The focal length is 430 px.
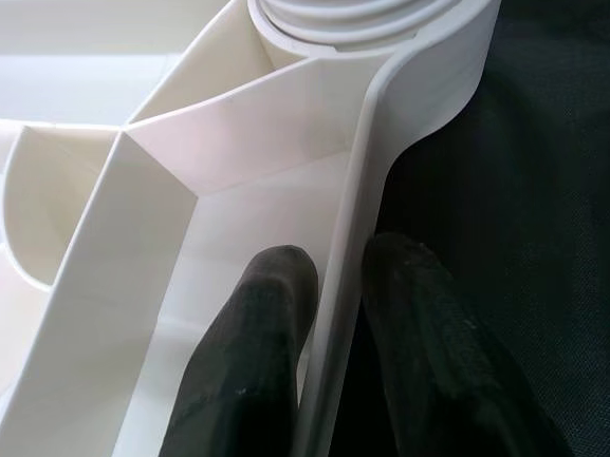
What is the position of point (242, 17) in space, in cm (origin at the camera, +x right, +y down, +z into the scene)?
(-2.1, -7.1, 14.3)

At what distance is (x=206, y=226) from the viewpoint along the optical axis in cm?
15.5

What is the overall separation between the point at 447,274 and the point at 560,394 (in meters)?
0.06

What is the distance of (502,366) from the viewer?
0.06m

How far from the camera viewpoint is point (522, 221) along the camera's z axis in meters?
0.13

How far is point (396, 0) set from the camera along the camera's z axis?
94 mm

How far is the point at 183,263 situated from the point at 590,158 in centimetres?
13.5

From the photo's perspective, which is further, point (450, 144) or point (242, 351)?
point (450, 144)

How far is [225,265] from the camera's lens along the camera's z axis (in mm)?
143

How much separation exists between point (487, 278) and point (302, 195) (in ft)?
0.20

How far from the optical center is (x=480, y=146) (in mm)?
144

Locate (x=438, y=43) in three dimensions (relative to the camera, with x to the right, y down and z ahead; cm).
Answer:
(3.1, -4.3, 10.0)

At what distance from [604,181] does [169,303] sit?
14.1cm

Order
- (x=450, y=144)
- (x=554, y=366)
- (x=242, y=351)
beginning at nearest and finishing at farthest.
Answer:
(x=242, y=351)
(x=554, y=366)
(x=450, y=144)

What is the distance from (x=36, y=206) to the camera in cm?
14.3

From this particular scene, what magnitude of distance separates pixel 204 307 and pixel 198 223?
0.03 m

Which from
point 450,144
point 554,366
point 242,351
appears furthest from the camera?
point 450,144

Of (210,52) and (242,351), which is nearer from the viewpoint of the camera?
(242,351)

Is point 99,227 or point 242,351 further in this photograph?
point 99,227

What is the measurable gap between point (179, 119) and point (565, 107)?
122 mm

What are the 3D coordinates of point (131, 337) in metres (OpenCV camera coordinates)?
(-0.055, 0.035, 0.137)

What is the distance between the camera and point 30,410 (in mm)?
107

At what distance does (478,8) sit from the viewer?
9.9 cm
